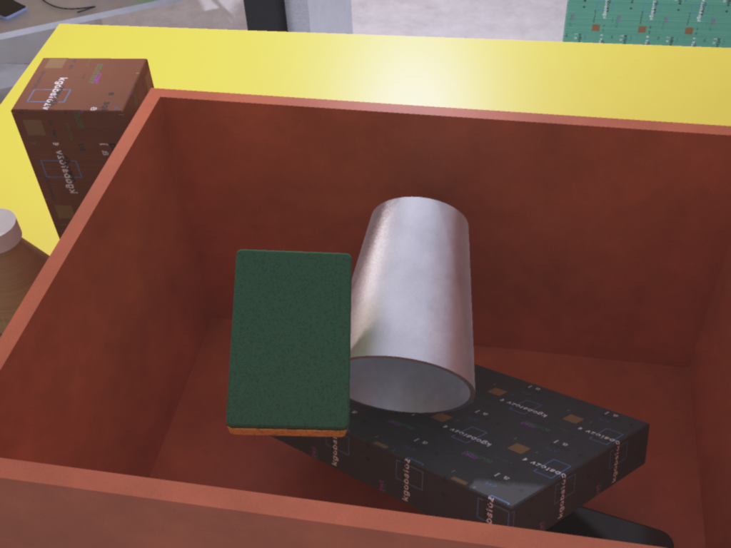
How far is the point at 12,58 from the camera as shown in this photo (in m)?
2.723

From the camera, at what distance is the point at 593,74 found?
3.249 feet

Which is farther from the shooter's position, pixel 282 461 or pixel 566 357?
pixel 566 357

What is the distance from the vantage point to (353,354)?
0.497 meters

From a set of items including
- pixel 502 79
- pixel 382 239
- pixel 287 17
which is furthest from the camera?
pixel 287 17

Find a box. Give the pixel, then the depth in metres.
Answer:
(489, 453), 0.515 metres

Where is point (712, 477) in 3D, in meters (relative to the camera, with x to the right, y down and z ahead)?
(0.226, 0.132, 0.592)

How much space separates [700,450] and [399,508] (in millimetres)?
213

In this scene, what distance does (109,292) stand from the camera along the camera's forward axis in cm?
55.2

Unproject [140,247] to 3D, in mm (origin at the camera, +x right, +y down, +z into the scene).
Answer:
(-147, -17, 593)

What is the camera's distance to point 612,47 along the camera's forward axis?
102.8 centimetres

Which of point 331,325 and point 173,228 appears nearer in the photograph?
point 331,325

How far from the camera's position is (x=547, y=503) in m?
0.484

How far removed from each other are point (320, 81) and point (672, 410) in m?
0.535

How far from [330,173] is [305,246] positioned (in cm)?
7.6

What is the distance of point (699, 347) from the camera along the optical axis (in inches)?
26.24

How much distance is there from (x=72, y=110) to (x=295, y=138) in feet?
0.489

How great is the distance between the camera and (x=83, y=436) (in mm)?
536
